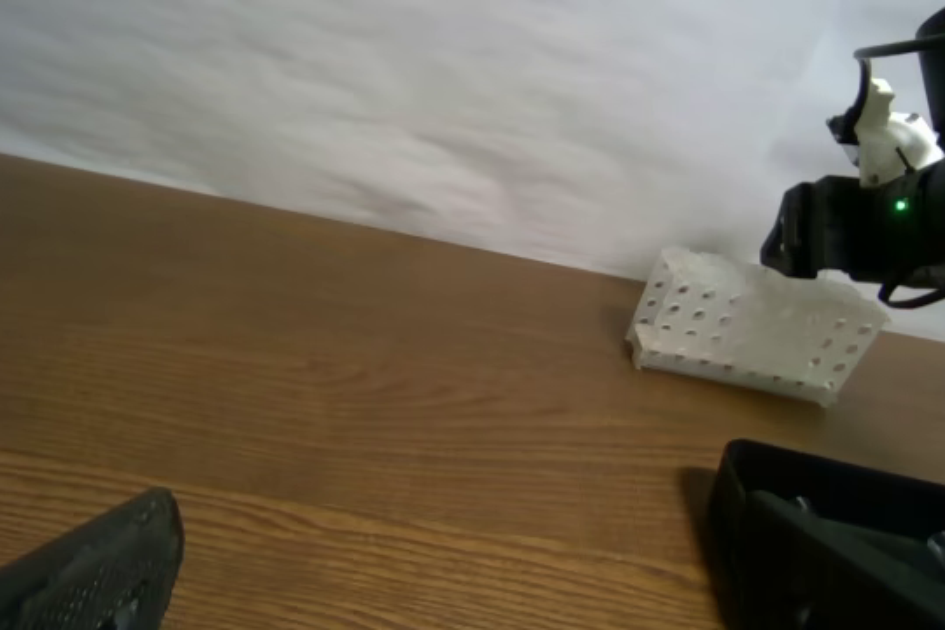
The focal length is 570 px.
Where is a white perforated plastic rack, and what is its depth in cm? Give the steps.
Location: (735, 324)
Edges: (641, 304), (864, 349)
Span in the image = √((864 - 641)² + (349 - 304)²) = 227 px
True span ≈ 18.1 cm
Distance from the camera = focal length · true span / span in the image = 570 · 18.1 / 227 = 45.4 cm
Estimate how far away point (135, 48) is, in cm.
55.3
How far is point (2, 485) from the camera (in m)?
0.277
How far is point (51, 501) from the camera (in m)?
0.276
